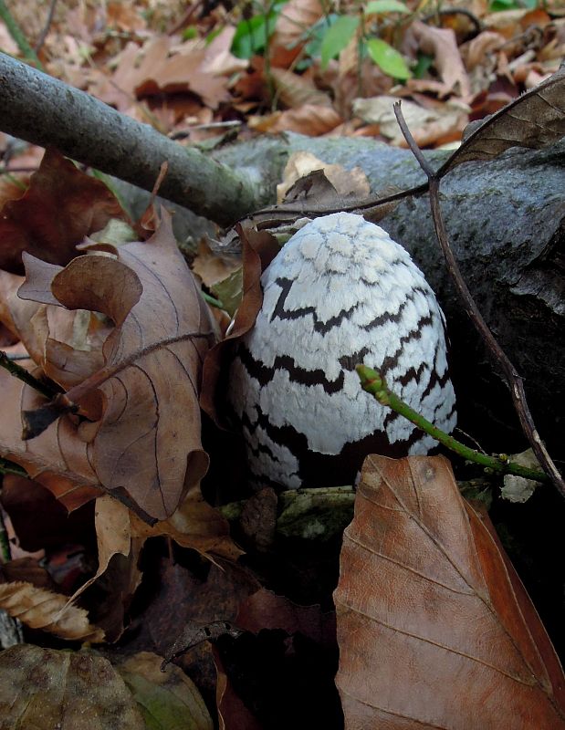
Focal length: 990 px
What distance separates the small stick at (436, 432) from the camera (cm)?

About 22.2 centimeters from the camera.

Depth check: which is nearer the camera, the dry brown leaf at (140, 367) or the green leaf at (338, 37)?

That would be the dry brown leaf.

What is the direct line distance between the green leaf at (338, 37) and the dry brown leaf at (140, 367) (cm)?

I'd say 32.4 centimeters.

